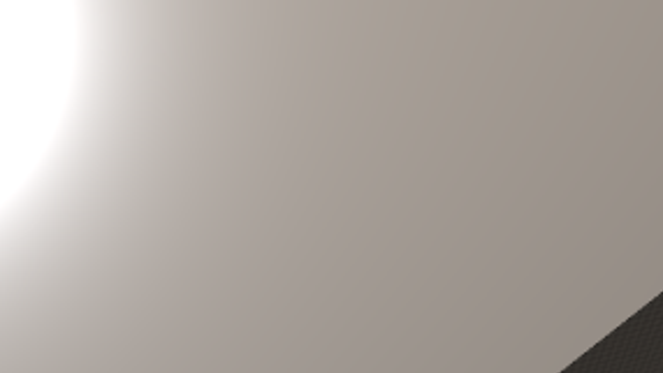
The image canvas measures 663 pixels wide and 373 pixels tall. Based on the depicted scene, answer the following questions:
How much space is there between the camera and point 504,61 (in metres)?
0.38

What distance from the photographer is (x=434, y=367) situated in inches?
19.83

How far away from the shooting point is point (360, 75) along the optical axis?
0.35m

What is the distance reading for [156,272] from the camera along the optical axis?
380 millimetres

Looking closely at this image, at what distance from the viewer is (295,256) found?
40.5 cm

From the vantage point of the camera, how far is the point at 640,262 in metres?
0.51

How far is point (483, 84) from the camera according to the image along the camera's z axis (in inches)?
15.02

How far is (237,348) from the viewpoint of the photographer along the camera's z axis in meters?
0.43
